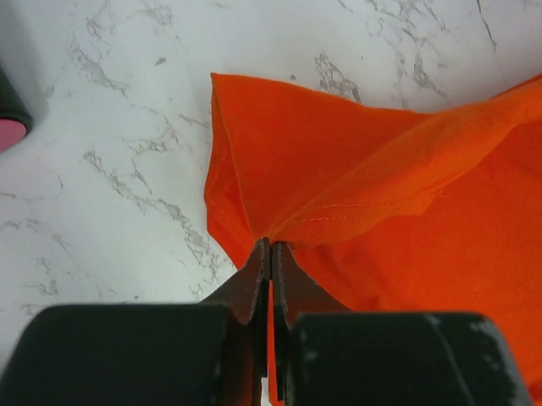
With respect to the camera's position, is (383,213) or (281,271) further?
(383,213)

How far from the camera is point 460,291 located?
307 millimetres

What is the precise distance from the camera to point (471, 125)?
21.0cm

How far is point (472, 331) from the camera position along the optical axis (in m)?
0.032

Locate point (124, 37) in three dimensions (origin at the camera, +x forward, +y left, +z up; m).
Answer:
(0.310, 0.143, 0.157)

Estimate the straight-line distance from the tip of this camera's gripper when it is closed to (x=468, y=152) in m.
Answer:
0.150

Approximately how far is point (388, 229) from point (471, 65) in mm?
170

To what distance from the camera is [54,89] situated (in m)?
0.312

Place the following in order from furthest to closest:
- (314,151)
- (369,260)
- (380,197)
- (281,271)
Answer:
(369,260) > (314,151) > (380,197) > (281,271)

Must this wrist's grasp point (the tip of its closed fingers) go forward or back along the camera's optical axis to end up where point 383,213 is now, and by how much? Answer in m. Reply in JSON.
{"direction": "forward", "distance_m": 0.057}

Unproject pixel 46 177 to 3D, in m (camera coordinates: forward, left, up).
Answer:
(0.314, 0.220, 0.026)

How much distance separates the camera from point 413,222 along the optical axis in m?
0.302

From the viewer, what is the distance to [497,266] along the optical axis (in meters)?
0.306

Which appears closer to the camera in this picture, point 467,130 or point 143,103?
point 467,130

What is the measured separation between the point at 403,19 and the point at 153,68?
237mm

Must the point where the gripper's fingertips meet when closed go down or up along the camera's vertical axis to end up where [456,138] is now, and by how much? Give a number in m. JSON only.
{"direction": "up", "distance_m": 0.061}

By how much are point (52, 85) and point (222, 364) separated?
1.208 feet

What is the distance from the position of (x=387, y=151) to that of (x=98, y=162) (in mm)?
260

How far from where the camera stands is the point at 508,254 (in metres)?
0.305

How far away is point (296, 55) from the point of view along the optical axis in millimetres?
307

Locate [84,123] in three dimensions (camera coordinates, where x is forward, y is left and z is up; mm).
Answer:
(312, 182, 76)

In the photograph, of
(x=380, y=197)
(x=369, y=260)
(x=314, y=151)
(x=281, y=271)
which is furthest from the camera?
(x=369, y=260)

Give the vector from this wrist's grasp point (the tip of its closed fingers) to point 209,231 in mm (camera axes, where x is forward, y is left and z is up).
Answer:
(157, 59, -6)

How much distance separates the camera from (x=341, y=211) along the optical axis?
18.5 cm

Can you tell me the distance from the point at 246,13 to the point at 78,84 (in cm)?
17.2

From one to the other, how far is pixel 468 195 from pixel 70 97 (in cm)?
38.4
